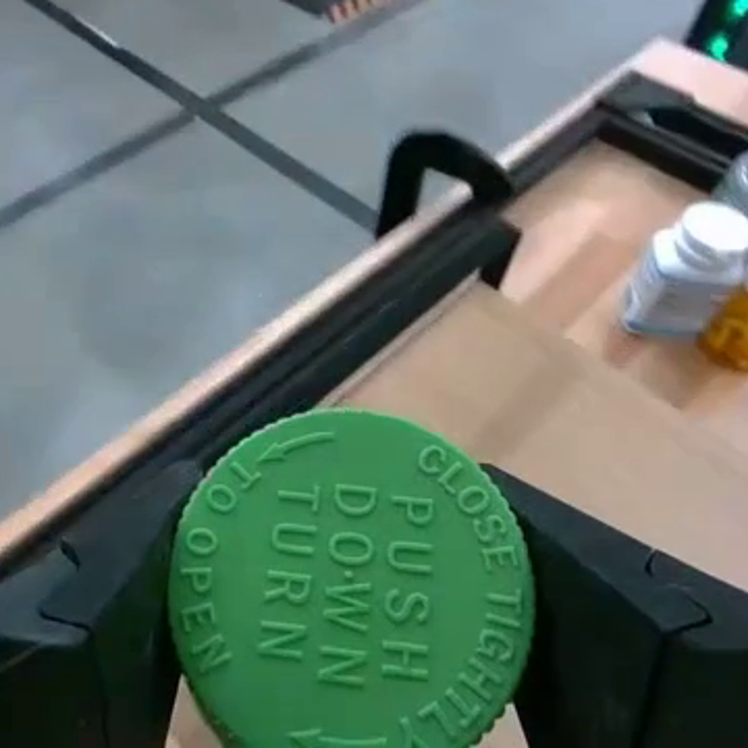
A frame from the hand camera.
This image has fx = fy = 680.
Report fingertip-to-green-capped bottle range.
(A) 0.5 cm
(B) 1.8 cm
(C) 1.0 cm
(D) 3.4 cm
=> (D)
